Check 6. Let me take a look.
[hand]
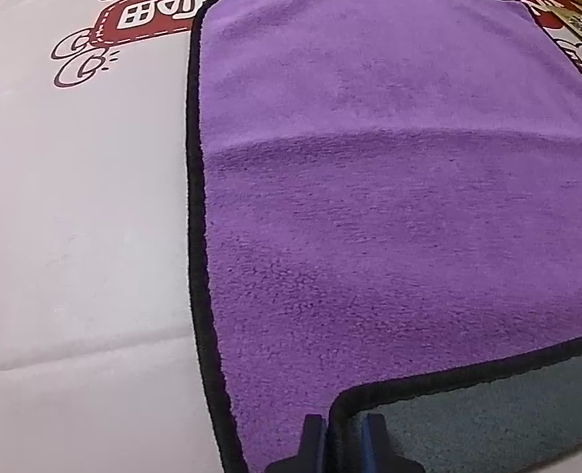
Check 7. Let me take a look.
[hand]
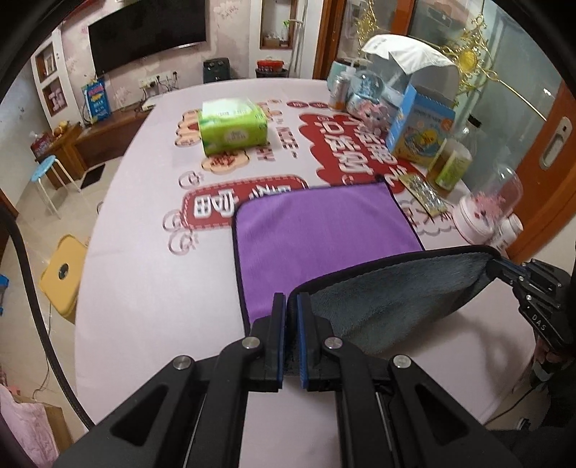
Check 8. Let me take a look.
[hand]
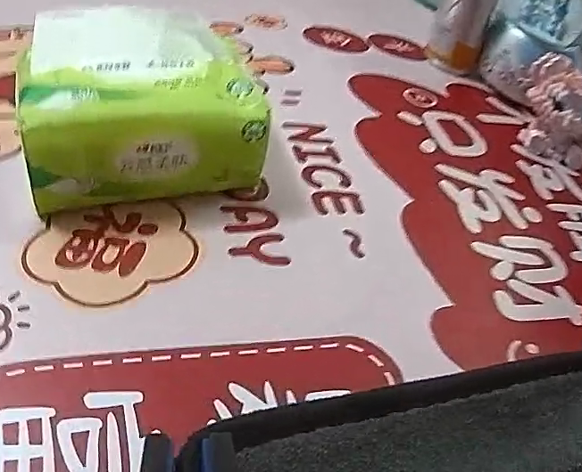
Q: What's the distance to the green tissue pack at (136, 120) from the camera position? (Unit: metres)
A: The camera sees the green tissue pack at (136, 120) at a depth of 0.266m.
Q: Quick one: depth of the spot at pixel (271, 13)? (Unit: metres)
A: The camera is separated from the spot at pixel (271, 13) by 0.537m.
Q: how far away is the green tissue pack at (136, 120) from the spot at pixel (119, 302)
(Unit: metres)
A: In the real scene, the spot at pixel (119, 302) and the green tissue pack at (136, 120) are separated by 0.092m, point to point.
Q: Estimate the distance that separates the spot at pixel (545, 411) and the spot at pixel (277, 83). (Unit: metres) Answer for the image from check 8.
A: Measured in 3D, the distance from the spot at pixel (545, 411) to the spot at pixel (277, 83) is 0.334m.
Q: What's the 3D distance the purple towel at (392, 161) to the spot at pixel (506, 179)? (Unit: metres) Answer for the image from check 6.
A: The estimated distance from the spot at pixel (506, 179) to the purple towel at (392, 161) is 0.060m.
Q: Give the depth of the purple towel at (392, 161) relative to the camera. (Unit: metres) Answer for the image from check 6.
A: The camera's distance to the purple towel at (392, 161) comes out to 0.186m.
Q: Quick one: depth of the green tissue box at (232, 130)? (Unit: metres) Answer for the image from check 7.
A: The green tissue box at (232, 130) has a depth from the camera of 0.376m.
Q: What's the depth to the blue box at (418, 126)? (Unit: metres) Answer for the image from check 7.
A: The camera is separated from the blue box at (418, 126) by 0.380m.
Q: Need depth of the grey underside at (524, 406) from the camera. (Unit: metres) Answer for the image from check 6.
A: The grey underside at (524, 406) has a depth from the camera of 0.122m.
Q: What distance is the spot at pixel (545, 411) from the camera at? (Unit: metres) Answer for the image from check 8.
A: Along the camera's viewing axis, the spot at pixel (545, 411) is 0.169m out.
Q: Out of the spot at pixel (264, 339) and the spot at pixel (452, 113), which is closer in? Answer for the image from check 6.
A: Between the spot at pixel (264, 339) and the spot at pixel (452, 113), the lens is nearest to the spot at pixel (264, 339).
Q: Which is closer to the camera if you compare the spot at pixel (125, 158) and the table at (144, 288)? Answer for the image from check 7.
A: Comparing the spot at pixel (125, 158) with the table at (144, 288), the nearer to the camera is the table at (144, 288).
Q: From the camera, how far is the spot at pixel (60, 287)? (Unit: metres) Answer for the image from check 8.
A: Relative to the camera, the spot at pixel (60, 287) sits at a depth of 0.255m.
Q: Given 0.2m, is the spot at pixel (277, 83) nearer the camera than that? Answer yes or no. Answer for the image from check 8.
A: no
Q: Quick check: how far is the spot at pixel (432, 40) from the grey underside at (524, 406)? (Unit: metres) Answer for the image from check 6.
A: The spot at pixel (432, 40) and the grey underside at (524, 406) are 0.235m apart.
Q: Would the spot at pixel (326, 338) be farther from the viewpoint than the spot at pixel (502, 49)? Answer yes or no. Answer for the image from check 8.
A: no
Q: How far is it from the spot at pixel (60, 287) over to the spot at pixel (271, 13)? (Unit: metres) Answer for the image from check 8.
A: The distance separating the spot at pixel (60, 287) and the spot at pixel (271, 13) is roughly 0.395m.
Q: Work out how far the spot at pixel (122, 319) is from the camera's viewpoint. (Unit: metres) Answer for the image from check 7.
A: The spot at pixel (122, 319) is at a depth of 0.225m.
